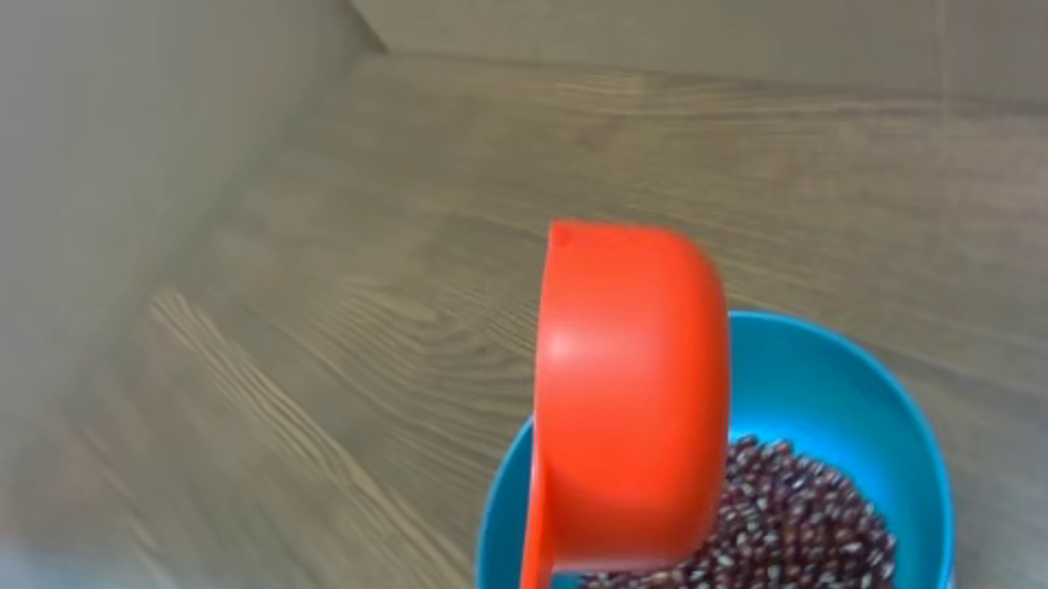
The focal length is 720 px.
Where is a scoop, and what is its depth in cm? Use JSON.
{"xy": [632, 323], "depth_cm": 10.2}
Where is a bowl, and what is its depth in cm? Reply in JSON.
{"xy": [817, 395], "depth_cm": 27.6}
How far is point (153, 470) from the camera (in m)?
0.644
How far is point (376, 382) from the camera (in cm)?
54.2
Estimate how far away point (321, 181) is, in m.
0.770
